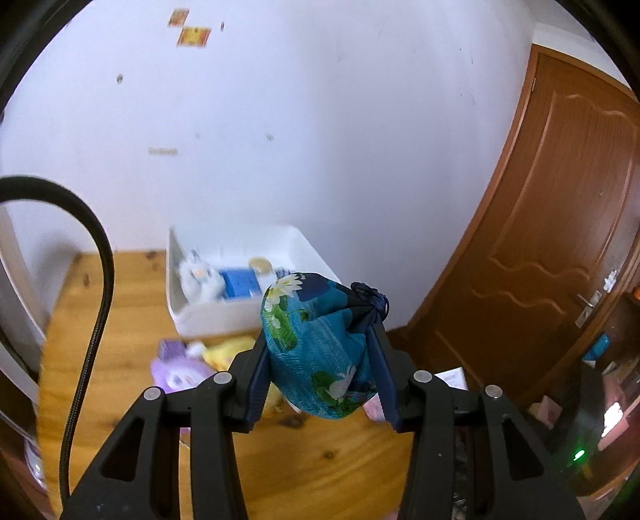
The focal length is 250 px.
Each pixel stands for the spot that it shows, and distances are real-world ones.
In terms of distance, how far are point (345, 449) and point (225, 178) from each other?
0.562m

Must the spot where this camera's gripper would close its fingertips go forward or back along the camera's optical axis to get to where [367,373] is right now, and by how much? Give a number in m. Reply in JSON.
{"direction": "back", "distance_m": 0.027}

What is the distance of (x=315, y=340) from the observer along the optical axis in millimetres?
97

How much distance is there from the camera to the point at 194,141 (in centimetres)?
39.6

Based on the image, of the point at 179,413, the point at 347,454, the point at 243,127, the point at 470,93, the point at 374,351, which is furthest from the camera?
the point at 470,93

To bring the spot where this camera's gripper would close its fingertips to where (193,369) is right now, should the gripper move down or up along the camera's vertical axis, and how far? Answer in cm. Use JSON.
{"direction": "down", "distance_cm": 9.9}

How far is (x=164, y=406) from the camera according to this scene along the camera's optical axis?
6.0 cm

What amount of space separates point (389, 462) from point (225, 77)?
2.433 ft

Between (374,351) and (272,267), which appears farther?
(272,267)

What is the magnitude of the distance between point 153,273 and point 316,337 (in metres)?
0.488

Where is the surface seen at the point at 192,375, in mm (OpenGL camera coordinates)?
(-164, -139, -257)

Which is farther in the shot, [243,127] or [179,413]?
[243,127]

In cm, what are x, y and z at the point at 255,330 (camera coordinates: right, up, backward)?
(-11.7, -11.6, -41.6)

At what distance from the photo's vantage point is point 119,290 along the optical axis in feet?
1.164

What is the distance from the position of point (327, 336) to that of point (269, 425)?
0.953 feet

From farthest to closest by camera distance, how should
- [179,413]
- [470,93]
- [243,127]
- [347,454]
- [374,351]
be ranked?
[470,93] > [243,127] > [347,454] > [374,351] > [179,413]

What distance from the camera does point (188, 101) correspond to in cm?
33.7

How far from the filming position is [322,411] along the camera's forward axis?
9.8 centimetres

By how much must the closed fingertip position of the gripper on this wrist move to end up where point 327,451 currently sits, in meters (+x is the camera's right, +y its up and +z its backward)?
(0.009, -0.240, -0.157)

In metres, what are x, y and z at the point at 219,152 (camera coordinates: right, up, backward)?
(-0.211, 0.235, -0.437)

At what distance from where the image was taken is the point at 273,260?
0.573 meters

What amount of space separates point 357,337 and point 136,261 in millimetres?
544

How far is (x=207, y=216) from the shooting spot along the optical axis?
513 mm

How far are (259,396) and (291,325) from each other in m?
0.033

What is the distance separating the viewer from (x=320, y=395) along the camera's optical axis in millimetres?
95

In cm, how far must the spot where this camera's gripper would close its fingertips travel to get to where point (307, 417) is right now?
28.1
